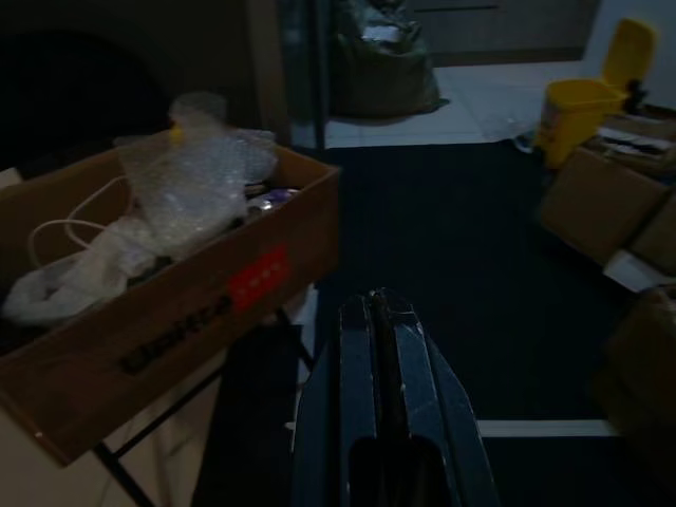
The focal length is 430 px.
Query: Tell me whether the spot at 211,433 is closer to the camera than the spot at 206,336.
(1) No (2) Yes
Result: (1)
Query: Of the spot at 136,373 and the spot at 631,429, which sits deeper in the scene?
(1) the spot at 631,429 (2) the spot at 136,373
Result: (1)
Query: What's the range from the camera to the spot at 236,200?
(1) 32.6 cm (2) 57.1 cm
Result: (2)
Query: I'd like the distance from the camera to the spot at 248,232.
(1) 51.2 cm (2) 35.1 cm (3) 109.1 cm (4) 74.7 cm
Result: (1)
